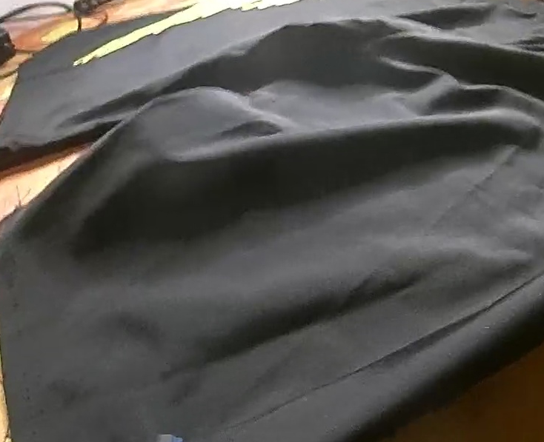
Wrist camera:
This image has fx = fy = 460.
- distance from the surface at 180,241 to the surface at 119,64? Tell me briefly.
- distance from the surface at 180,241 to the surface at 119,64 is roughly 8.4 inches
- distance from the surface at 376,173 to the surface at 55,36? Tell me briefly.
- distance from the surface at 376,173 to the surface at 55,36 is roughly 17.0 inches
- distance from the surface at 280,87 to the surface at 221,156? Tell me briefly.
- distance from the surface at 280,87 to the surface at 221,156 is roughly 3.2 inches
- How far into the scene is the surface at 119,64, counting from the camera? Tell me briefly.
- The camera is separated from the surface at 119,64 by 12.8 inches.
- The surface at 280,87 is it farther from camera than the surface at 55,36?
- no
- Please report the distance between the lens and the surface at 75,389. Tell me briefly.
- The estimated depth of the surface at 75,389 from the camera is 5.3 inches.
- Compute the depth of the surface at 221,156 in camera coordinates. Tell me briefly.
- The estimated depth of the surface at 221,156 from the camera is 7.2 inches.
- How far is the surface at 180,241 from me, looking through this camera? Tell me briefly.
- Relative to the camera, the surface at 180,241 sits at a depth of 6.9 inches.
